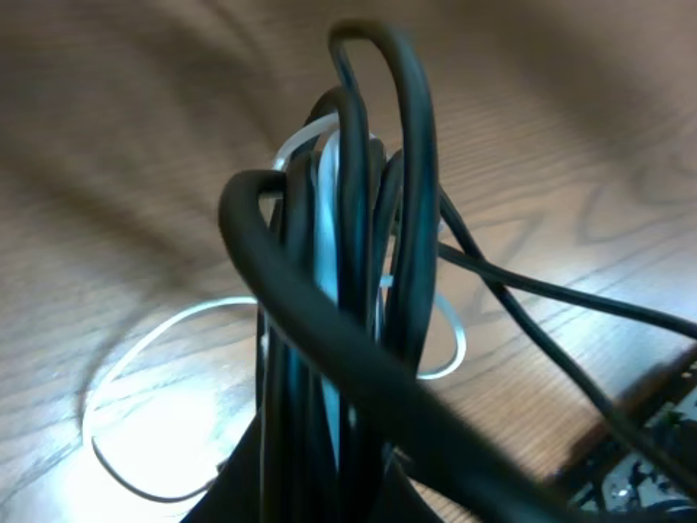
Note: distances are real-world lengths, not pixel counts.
(1) how far the spot at (594,58) from the spot at (453,369)
Solution: The spot at (453,369) lies at a distance from the spot at (594,58) of about 11.7 in.
(2) Out of the spot at (680,424) and the spot at (328,269), which one is the farther away?
Solution: Out of the spot at (680,424) and the spot at (328,269), the one further from the camera is the spot at (680,424).
(3) Can you measure the spot at (440,358) to the spot at (45,154)?
Solution: The Euclidean distance from the spot at (440,358) to the spot at (45,154) measures 10.1 in.
(4) Please identify which of the spot at (594,58) and the spot at (453,369) is nearest the camera.
Solution: Looking at the spot at (594,58) and the spot at (453,369), what sits nearer the lens is the spot at (453,369).
